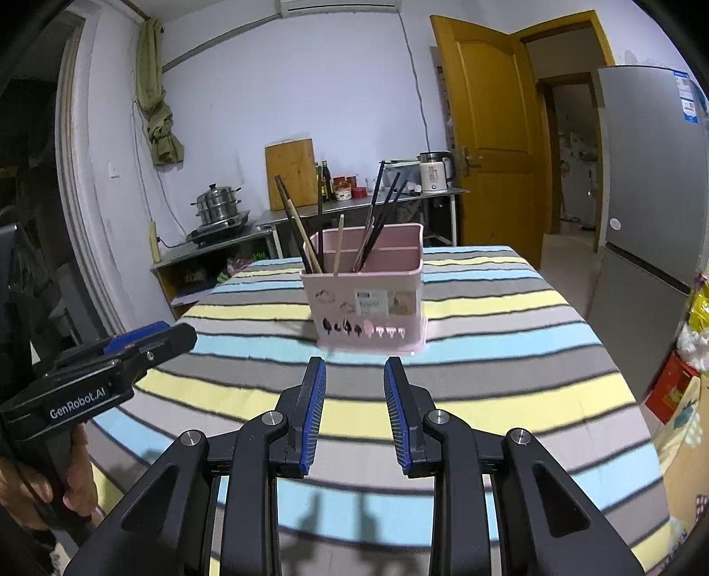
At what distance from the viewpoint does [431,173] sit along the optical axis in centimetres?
132.4

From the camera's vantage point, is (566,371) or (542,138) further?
(542,138)

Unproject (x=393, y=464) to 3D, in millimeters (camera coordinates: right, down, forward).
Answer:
(35, 144, 203)

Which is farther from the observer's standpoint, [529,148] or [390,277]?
[529,148]

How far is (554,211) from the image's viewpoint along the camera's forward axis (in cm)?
249.8

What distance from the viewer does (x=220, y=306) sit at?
0.526 meters

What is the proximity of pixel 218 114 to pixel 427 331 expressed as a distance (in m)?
1.854

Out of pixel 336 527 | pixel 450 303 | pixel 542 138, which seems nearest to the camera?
pixel 336 527

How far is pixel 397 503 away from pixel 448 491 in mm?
169

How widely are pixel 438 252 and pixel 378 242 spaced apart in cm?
32.9

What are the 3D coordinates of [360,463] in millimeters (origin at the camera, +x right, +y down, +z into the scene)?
(7, 147, 209)

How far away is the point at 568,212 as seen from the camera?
8.505ft

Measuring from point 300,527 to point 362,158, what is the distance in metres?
1.839

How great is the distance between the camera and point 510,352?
286 millimetres

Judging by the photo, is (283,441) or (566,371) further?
(566,371)

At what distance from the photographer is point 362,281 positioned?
30.0cm

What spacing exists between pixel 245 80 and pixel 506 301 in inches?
75.77

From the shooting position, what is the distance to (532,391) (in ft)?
0.750

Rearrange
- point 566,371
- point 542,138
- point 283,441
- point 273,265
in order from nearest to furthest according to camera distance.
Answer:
point 283,441 < point 566,371 < point 273,265 < point 542,138

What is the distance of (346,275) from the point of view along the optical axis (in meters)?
0.301

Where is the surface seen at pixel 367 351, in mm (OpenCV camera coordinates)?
(18, 69, 343)

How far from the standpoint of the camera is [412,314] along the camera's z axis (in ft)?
1.004

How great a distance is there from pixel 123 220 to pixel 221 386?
4.242ft
